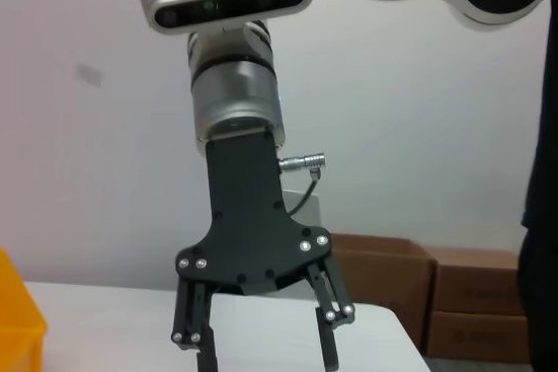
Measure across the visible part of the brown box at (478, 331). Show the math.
Physical span ≈ 19.3 cm
Opposite edges: (477, 358), (480, 315)
Span in pixels = √((480 - 477)² + (358 - 315)²) = 43 px
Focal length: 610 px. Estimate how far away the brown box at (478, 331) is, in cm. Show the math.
Depth = focal length × physical span / span in pixels = 610 × 19.3 / 43 = 273.8 cm
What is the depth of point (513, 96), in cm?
282.9
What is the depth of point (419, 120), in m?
2.807
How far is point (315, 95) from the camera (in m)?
2.715
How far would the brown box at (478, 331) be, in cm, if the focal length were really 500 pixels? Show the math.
Depth = focal length × physical span / span in pixels = 500 × 19.3 / 43 = 224.4 cm
